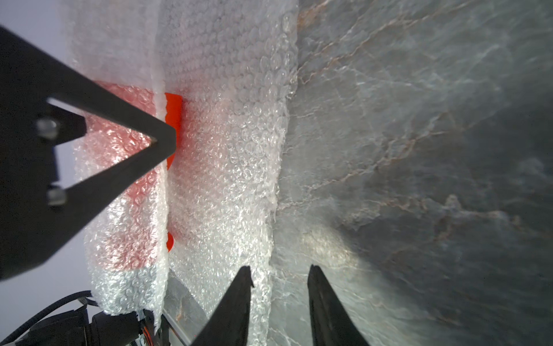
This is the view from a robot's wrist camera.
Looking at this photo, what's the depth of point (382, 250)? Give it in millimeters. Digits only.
99
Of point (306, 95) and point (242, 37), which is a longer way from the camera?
point (242, 37)
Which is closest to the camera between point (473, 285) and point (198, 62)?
point (473, 285)
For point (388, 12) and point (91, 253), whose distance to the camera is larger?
point (91, 253)
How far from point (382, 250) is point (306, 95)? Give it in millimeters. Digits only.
91
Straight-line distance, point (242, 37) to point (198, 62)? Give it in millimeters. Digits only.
60
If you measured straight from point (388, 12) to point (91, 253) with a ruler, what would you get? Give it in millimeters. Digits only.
264
